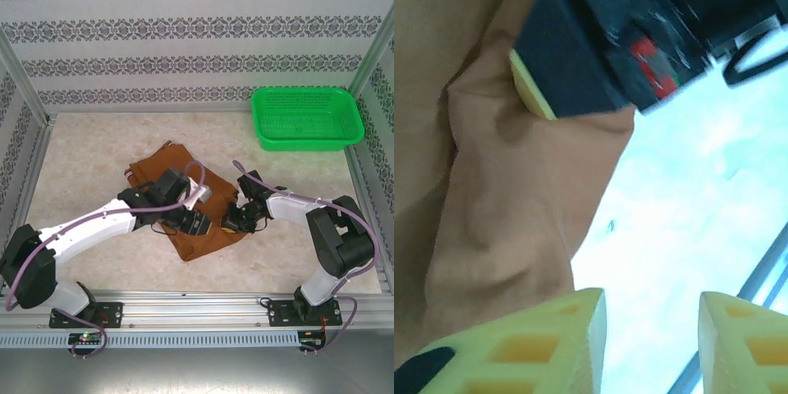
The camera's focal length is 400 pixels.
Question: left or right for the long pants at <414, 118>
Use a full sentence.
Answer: Measured against the claw, the long pants at <414, 118> lies left.

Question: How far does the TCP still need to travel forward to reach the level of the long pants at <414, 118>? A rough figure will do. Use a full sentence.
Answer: To be level with the long pants at <414, 118>, the gripper must still advance 114 mm.

